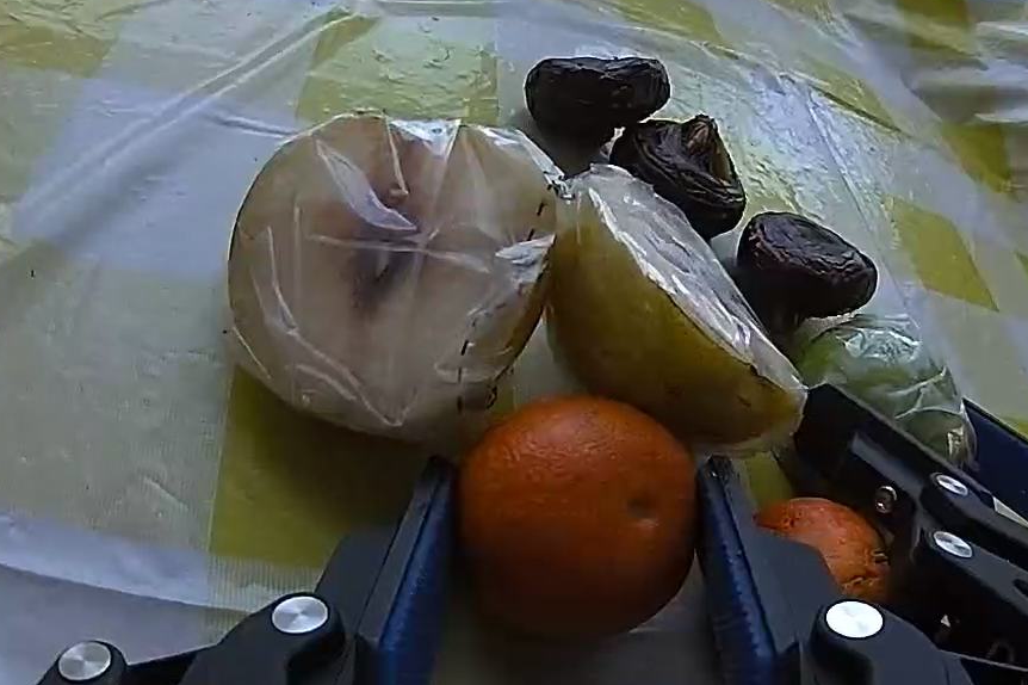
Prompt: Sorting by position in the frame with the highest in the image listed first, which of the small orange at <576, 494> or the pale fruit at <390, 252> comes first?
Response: the pale fruit

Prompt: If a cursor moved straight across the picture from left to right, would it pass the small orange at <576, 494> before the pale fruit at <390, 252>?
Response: no

